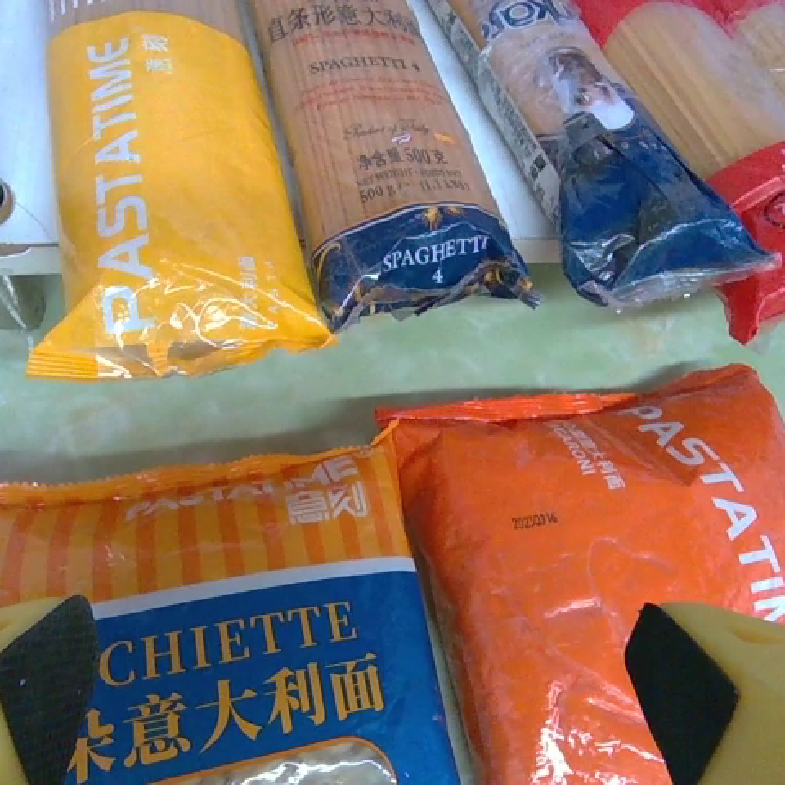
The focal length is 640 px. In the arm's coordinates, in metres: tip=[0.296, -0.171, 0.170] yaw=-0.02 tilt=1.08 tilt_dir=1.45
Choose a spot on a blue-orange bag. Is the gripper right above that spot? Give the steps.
Blue-orange bag: at (229, 653)
Where the gripper would land: (299, 685)
Error right in the picture ≈ -0.020 m
Error up in the picture ≈ 0.008 m
Picture right, in the arm's axes = (cos(yaw), sin(yaw)) = (cos(-0.02), sin(-0.02)) = (1.000, -0.020)
Picture up, in the arm's axes = (-sin(yaw), cos(yaw)) = (0.020, 1.000)
Move = error right × picture right + error up × picture up = -0.020 × (1.000, -0.020) + 0.008 × (0.020, 1.000) = (-0.020, 0.008) m
Target = tip + move = (0.296, -0.171) + (-0.020, 0.008) = (0.276, -0.163) m
Distance to move = √((-0.020)² + 0.008²) = 0.022 m
Lined up (within 0.02 m)? 0.022 ≥ 0.02, so no
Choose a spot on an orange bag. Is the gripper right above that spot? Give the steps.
Orange bag: at (605, 540)
Where the gripper would land: (299, 685)
Error right in the picture ≈ 0.103 m
Error up in the picture ≈ 0.051 m
Picture right, in the arm's axes = (cos(yaw), sin(yaw)) = (cos(-0.02), sin(-0.02)) = (1.000, -0.020)
Picture up, in the arm's axes = (-sin(yaw), cos(yaw)) = (0.020, 1.000)
Move = error right × picture right + error up × picture up = 0.103 × (1.000, -0.020) + 0.051 × (0.020, 1.000) = (0.104, 0.049) m
Target = tip + move = (0.296, -0.171) + (0.104, 0.049) = (0.400, -0.122) m
Distance to move = √(0.104² + 0.049²) = 0.115 m
Lined up (within 0.02 m)? 0.115 ≥ 0.02, so no
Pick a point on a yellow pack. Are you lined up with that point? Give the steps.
Yellow pack: at (164, 180)
Where the gripper would land: (299, 685)
Error right in the picture ≈ -0.058 m
Error up in the picture ≈ 0.138 m
Picture right, in the arm's axes = (cos(yaw), sin(yaw)) = (cos(-0.02), sin(-0.02)) = (1.000, -0.020)
Picture up, in the arm's axes = (-sin(yaw), cos(yaw)) = (0.020, 1.000)
Move = error right × picture right + error up × picture up = -0.058 × (1.000, -0.020) + 0.138 × (0.020, 1.000) = (-0.055, 0.139) m
Target = tip + move = (0.296, -0.171) + (-0.055, 0.139) = (0.241, -0.032) m
Distance to move = √((-0.055)² + 0.139²) = 0.149 m
Lined up (within 0.02 m)? 0.149 ≥ 0.02, so no
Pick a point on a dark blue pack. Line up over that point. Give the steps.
Dark blue pack: at (378, 146)
Where the gripper would land: (299, 685)
Error right in the picture ≈ 0.012 m
Error up in the picture ≈ 0.171 m
Picture right, in the arm's axes = (cos(yaw), sin(yaw)) = (cos(-0.02), sin(-0.02)) = (1.000, -0.020)
Picture up, in the arm's axes = (-sin(yaw), cos(yaw)) = (0.020, 1.000)
Move = error right × picture right + error up × picture up = 0.012 × (1.000, -0.020) + 0.171 × (0.020, 1.000) = (0.015, 0.171) m
Target = tip + move = (0.296, -0.171) + (0.015, 0.171) = (0.311, 0.000) m
Distance to move = √(0.015² + 0.171²) = 0.172 m
Lined up before moving (within 0.02 m)? 0.172 ≥ 0.02, so no
